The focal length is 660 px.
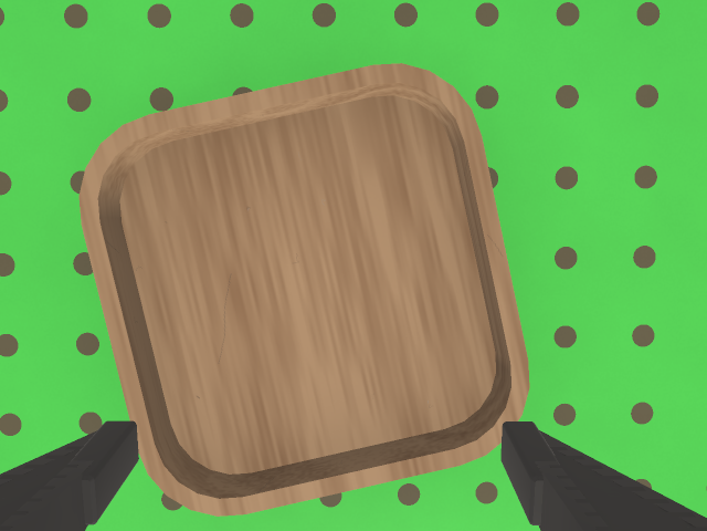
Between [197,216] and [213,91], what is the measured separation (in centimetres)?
4.1

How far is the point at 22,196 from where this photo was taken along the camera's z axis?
8.41 inches

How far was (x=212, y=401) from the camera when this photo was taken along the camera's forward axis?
216 millimetres

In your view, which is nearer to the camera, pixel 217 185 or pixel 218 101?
pixel 218 101

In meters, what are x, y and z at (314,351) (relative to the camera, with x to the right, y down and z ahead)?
(-0.013, 0.028, 0.216)

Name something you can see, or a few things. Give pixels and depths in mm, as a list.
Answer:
- tray [306,289]: 215 mm

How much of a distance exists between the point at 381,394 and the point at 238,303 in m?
0.056

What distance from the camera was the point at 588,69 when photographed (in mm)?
216

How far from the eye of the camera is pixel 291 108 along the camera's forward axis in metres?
0.202

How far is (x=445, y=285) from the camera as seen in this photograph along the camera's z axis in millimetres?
216

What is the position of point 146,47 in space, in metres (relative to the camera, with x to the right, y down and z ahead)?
(-0.067, -0.070, 0.212)

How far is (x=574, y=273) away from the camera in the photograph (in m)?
0.220

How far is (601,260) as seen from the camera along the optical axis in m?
0.220

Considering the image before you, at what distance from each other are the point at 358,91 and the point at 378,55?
0.024 m

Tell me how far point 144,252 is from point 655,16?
0.184m

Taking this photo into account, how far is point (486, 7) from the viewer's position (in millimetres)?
214
